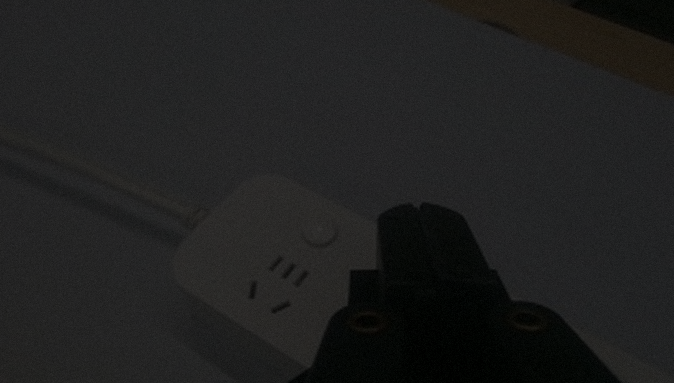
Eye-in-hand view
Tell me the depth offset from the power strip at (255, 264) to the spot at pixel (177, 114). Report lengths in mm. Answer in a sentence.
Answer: The depth of the spot at pixel (177, 114) exceeds that of the power strip at (255, 264) by 94 mm.
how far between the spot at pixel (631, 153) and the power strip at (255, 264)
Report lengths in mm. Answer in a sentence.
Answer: Taking depth into account, the spot at pixel (631, 153) and the power strip at (255, 264) are 226 mm apart.
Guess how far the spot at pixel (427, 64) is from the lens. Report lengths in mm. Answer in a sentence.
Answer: Measured from the camera, the spot at pixel (427, 64) is 313 mm away.
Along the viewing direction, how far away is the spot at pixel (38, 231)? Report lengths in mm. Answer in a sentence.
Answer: Seen from the camera, the spot at pixel (38, 231) lies at a depth of 236 mm.
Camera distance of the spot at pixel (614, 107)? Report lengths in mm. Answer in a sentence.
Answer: The spot at pixel (614, 107) sits 290 mm from the camera.
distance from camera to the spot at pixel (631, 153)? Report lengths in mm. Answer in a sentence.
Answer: The z-distance from the camera to the spot at pixel (631, 153) is 269 mm.
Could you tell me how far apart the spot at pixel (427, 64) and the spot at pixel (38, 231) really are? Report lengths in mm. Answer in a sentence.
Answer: From the spot at pixel (427, 64) to the spot at pixel (38, 231) it is 242 mm.
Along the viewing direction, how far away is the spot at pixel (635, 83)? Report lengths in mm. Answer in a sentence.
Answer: The spot at pixel (635, 83) is at a depth of 305 mm.
